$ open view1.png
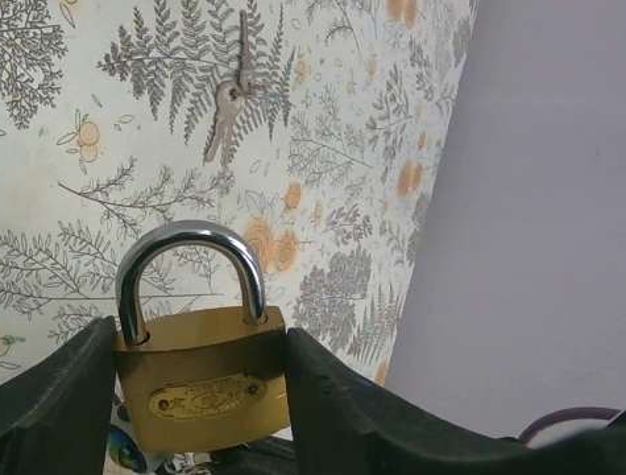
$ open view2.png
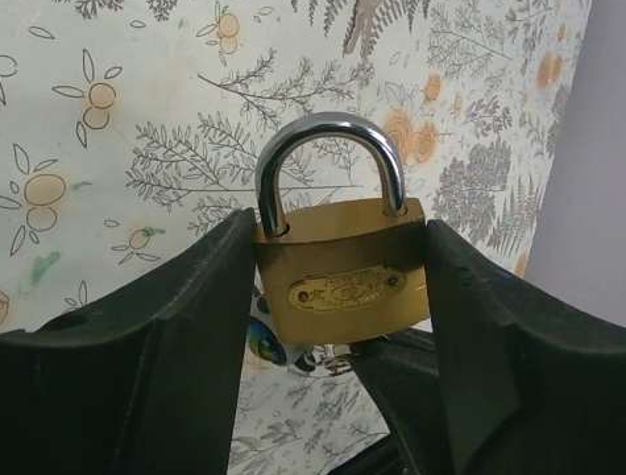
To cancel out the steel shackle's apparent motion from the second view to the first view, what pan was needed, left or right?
left
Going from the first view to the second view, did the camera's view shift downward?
yes
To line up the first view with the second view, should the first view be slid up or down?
up
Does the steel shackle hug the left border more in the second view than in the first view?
no
